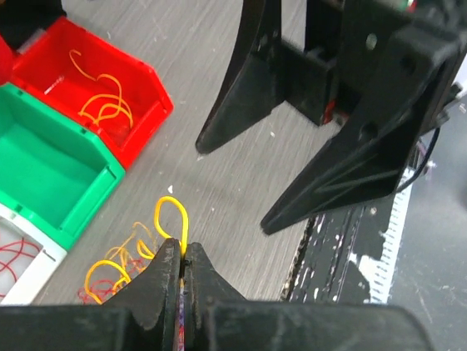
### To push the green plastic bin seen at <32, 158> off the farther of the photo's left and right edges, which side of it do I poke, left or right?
left

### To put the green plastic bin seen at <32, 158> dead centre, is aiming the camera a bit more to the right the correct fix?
no

